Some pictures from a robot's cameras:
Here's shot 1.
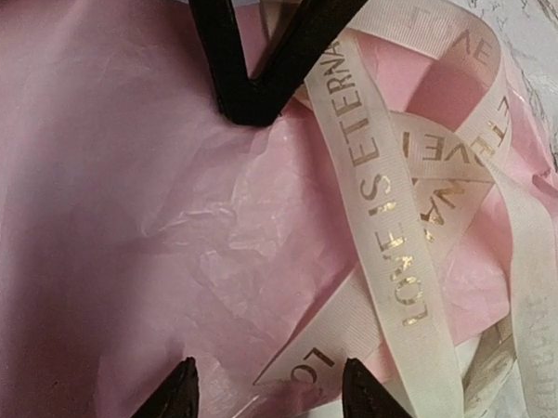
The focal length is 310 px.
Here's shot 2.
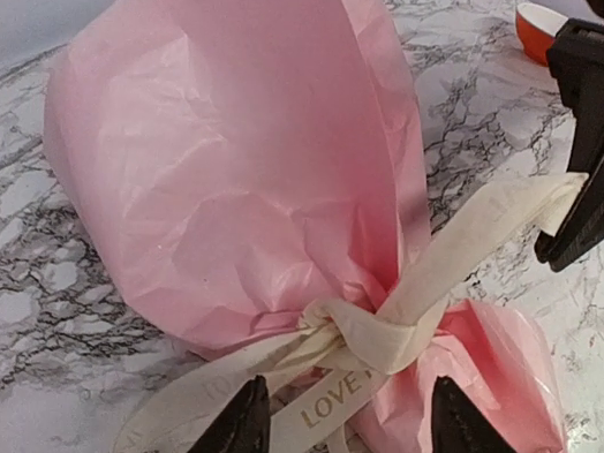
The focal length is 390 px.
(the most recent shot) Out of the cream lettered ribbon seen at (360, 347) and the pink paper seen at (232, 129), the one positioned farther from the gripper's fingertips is the pink paper.
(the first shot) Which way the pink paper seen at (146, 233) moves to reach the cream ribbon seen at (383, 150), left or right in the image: right.
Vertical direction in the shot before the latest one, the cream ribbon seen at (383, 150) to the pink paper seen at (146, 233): down.
